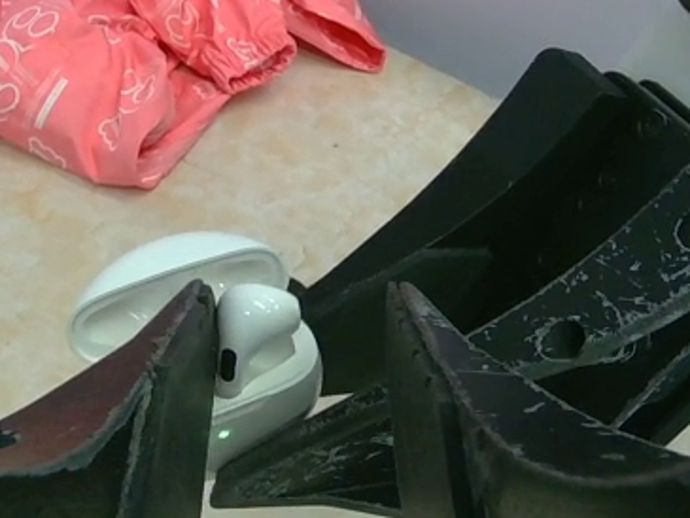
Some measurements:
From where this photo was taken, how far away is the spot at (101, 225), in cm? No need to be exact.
51 centimetres.
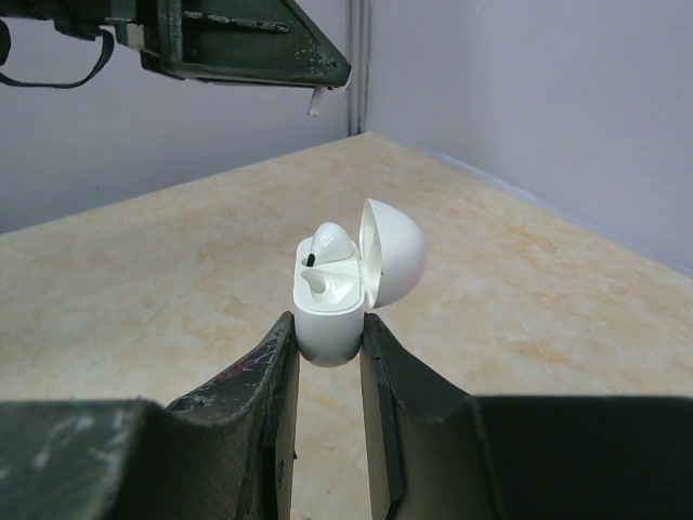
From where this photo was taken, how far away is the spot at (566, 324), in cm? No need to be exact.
44 centimetres.
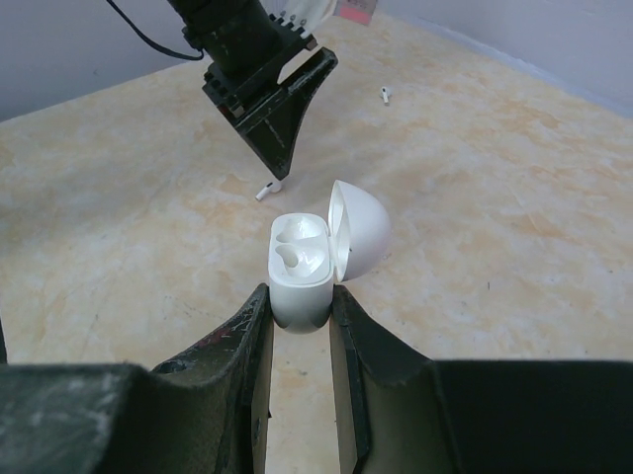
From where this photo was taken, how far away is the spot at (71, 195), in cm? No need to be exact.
43 centimetres.
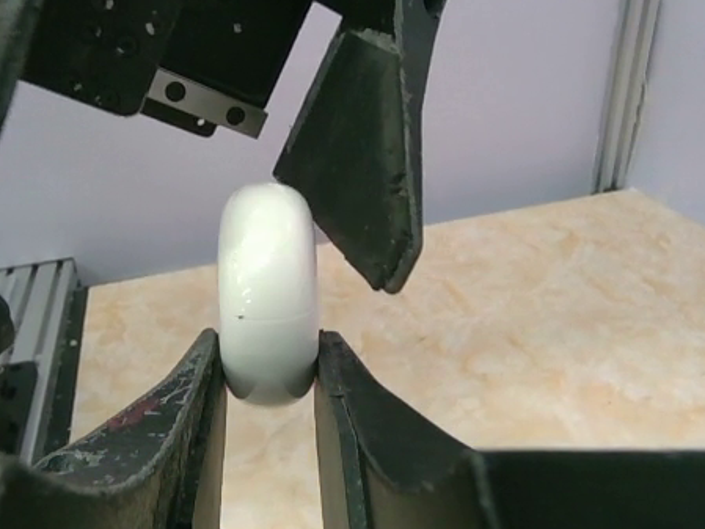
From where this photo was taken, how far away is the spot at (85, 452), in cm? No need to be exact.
7 centimetres.
